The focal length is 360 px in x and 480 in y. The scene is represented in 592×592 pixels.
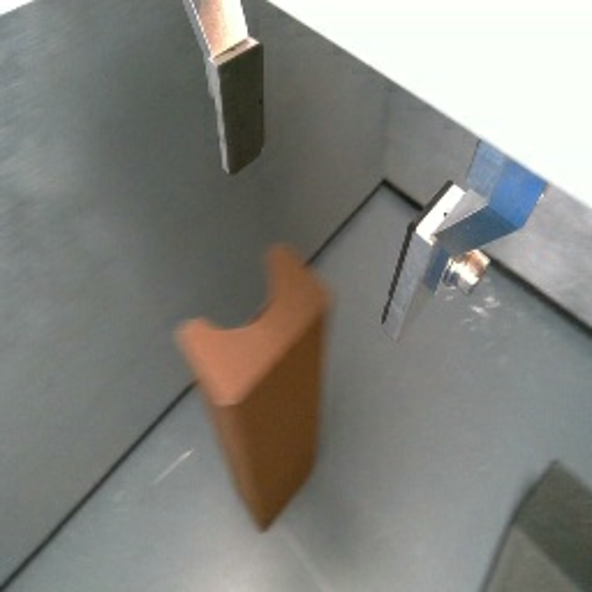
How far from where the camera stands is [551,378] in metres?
0.279

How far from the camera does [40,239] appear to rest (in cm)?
22.1

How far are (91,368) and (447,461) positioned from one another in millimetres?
247

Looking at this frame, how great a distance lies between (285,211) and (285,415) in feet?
0.608

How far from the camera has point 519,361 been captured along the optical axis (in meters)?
0.286

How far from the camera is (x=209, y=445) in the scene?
0.851 ft

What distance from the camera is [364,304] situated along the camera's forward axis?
0.314 meters

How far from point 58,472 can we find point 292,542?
6.02 inches

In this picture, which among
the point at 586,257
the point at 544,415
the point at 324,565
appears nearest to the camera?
the point at 324,565

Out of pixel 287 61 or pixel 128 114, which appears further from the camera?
pixel 287 61

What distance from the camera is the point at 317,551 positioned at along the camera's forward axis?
0.228 meters

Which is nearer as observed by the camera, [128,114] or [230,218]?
[128,114]

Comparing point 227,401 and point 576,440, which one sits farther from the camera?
point 576,440

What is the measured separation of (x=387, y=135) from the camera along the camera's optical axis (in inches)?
14.69

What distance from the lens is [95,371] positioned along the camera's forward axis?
23.9 centimetres

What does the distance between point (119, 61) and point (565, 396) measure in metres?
0.369

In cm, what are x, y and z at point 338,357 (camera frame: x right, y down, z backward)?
(4.0, 3.5, -29.0)

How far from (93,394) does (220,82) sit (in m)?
0.191

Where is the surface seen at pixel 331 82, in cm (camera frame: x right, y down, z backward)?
(3.9, -14.9, -33.0)

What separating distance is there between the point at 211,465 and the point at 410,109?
30.6 cm

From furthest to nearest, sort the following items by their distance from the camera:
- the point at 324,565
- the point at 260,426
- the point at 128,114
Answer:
1. the point at 128,114
2. the point at 324,565
3. the point at 260,426

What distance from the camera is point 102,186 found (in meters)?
0.238

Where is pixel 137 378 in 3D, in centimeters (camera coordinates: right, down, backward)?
(-10.6, 4.2, -25.2)
